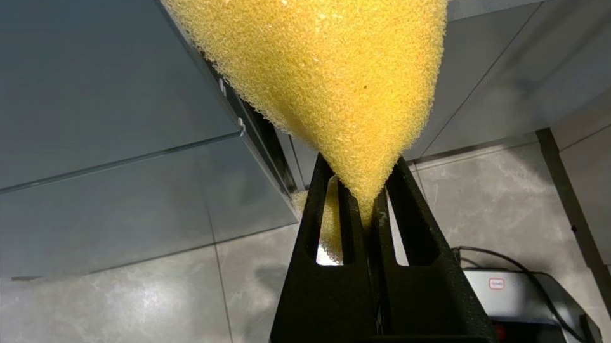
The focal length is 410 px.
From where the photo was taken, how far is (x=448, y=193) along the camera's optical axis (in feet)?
3.56

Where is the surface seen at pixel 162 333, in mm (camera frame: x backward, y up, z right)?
(-1074, -411, -363)

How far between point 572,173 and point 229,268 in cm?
91.7

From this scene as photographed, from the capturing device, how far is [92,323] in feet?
3.59

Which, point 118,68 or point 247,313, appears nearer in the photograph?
point 118,68

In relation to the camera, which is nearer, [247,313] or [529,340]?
[529,340]

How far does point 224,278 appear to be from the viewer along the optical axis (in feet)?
3.62

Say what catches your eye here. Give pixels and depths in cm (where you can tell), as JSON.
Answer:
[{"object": "sponge", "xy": [324, 42]}, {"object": "glossy tiled floor", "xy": [108, 302], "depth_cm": 110.7}]

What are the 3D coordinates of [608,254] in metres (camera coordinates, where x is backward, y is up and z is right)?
(-0.950, -0.200, 0.729)

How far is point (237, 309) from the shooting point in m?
1.08

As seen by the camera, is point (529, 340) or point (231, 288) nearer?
point (529, 340)

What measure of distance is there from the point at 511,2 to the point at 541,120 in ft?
1.91

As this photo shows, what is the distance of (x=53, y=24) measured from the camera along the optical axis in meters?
0.22

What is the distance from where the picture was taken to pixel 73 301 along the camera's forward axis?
3.655 feet

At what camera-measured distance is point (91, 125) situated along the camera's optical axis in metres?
0.33

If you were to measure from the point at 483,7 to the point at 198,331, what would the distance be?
3.281ft

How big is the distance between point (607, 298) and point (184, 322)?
3.475ft

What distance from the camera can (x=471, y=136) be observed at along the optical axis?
0.87 m
